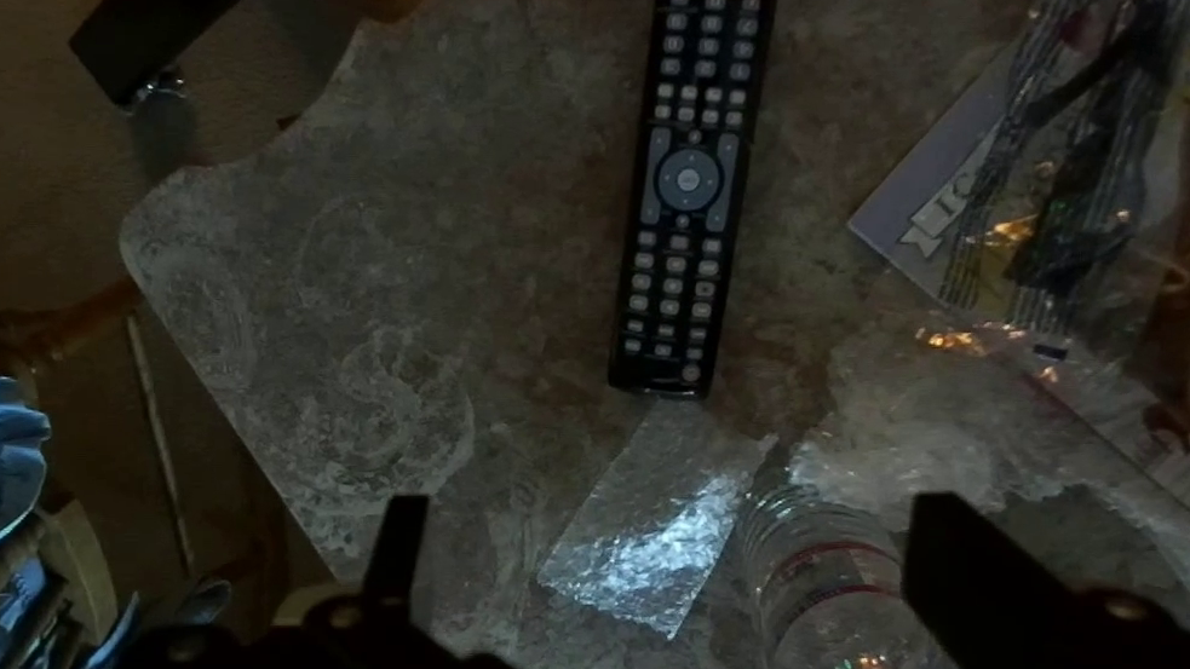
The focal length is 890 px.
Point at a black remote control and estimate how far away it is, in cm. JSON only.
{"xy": [714, 7], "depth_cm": 33.8}
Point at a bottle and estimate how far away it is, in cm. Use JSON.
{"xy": [860, 667], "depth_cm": 34.2}
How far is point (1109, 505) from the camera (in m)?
0.401
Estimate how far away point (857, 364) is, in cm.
41.1
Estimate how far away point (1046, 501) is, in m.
0.403
